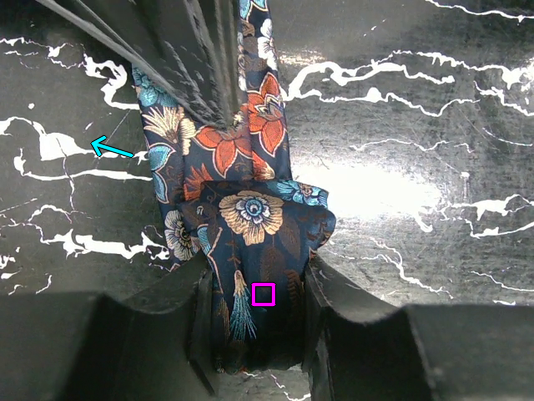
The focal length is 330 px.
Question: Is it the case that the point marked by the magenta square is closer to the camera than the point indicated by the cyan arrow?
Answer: yes

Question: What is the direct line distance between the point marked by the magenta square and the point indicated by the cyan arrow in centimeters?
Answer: I get 11 cm.

